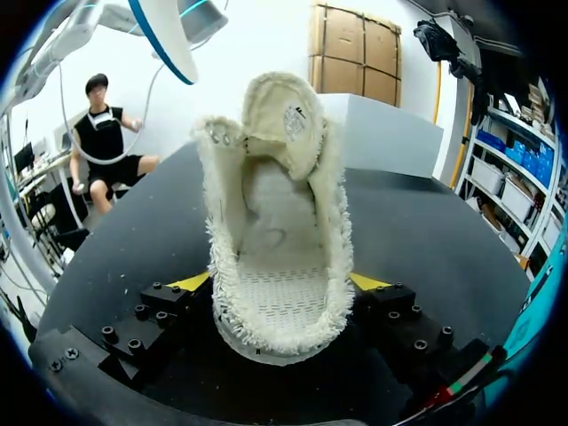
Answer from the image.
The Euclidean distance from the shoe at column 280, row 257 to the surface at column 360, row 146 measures 29.0 cm.
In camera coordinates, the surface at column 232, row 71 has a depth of 113.0 cm.
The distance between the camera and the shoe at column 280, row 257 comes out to 12.1 cm.
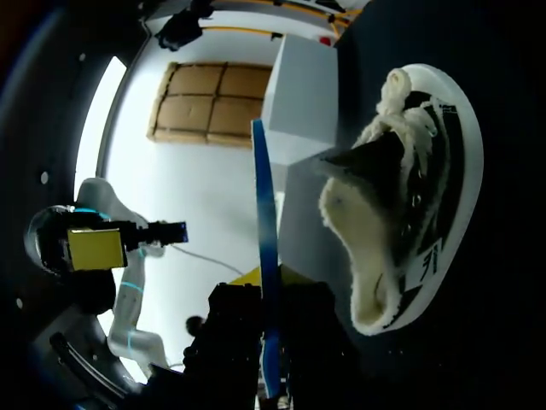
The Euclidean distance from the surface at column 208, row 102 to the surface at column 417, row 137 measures 157.8 cm.
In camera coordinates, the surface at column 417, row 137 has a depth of 7.4 cm.
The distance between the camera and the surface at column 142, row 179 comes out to 136.1 cm.
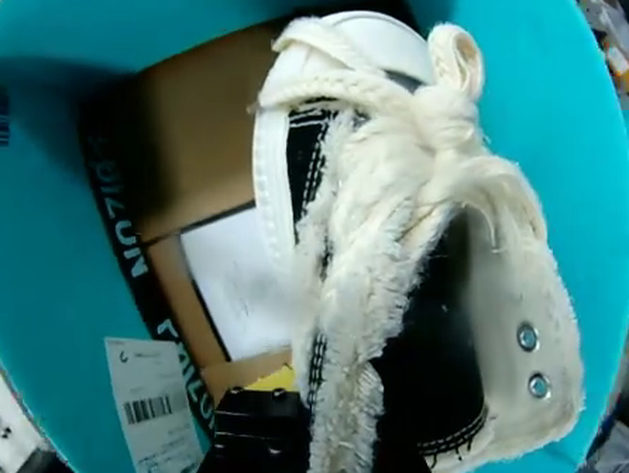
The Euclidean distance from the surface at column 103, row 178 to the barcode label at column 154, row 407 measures 16.5 cm.
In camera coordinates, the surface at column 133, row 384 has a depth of 14.1 cm.
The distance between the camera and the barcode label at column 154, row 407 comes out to 15.0 cm.
